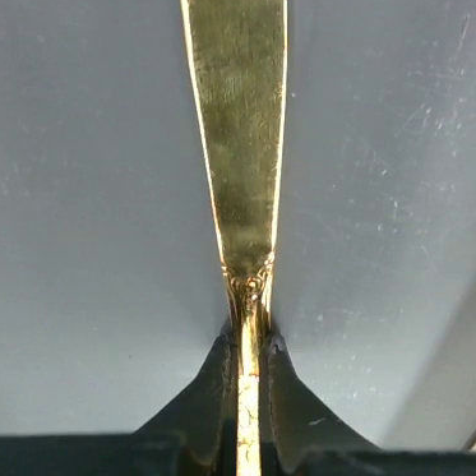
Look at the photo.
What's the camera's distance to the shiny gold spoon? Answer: 0.092 m
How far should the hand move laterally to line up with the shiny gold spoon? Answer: Left 0.004 m
